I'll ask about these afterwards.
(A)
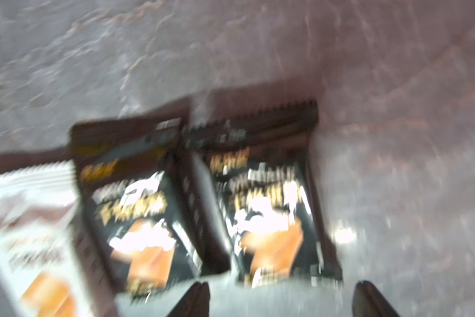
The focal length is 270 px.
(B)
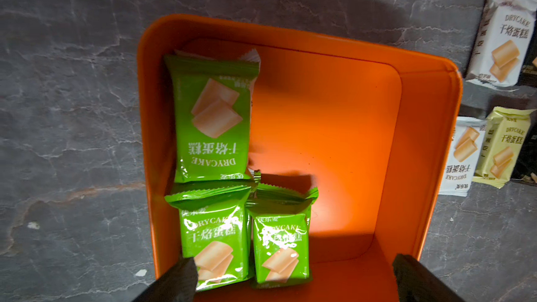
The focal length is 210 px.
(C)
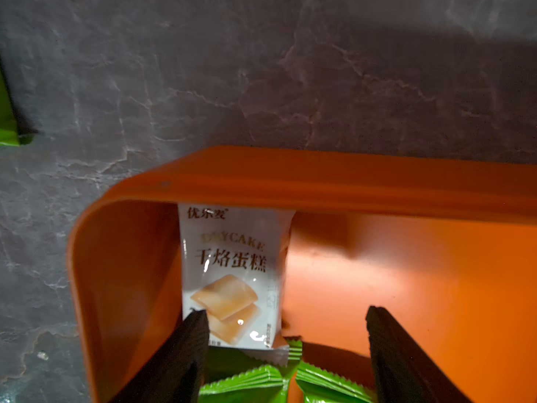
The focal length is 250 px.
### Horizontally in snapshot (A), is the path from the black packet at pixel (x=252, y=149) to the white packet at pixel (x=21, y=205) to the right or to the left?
Left.

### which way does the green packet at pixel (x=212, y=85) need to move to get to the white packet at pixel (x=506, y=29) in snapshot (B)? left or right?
Right.

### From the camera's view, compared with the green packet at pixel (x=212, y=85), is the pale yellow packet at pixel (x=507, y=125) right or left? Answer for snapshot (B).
Right.

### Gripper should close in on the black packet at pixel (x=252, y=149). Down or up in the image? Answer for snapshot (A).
Up.

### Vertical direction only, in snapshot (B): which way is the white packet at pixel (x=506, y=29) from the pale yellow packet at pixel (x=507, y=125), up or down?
Up.

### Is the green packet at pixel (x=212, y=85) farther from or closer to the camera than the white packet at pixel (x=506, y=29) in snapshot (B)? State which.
Closer.

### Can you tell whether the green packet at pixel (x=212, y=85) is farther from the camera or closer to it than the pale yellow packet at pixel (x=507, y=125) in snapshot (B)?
Closer.

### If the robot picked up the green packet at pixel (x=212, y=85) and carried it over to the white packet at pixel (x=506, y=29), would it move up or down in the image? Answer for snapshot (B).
Up.

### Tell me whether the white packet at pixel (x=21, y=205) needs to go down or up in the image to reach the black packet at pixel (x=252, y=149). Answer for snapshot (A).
Up.

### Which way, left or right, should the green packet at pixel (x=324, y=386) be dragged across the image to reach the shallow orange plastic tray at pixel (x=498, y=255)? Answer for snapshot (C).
Right.

